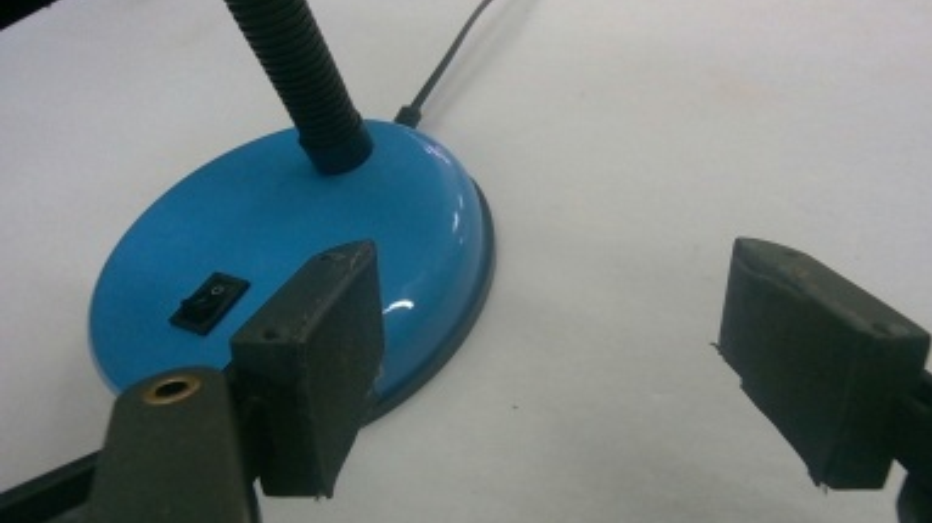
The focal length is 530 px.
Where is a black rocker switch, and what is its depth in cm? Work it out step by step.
Pixel: (208, 302)
Edge pixels: (184, 327), (234, 278)
Size in pixels = √((234 − 184)² + (327 − 278)²) = 70 px
True size ≈ 2.1 cm
Distance = focal length × true size / size in pixels = 530 × 2.1 / 70 = 15.9 cm
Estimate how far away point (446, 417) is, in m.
0.158
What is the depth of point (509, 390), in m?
0.160
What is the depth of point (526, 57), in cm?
28.2
